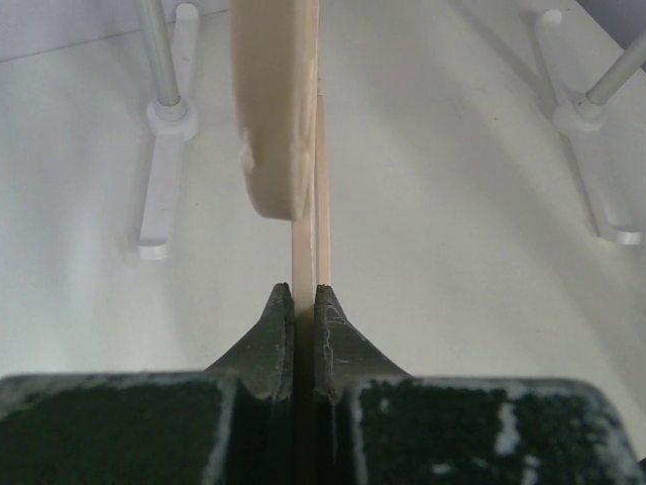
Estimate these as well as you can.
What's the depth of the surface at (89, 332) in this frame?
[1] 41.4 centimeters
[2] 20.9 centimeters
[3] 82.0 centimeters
1
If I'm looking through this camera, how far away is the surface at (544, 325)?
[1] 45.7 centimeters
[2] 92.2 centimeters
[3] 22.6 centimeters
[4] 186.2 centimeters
1
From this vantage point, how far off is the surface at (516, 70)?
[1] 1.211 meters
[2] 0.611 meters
2
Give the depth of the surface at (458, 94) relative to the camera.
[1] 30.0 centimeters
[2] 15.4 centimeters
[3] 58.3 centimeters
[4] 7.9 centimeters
3
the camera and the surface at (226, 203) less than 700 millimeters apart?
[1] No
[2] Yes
2
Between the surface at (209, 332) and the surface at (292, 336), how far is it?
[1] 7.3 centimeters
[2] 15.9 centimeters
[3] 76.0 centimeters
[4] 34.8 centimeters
4
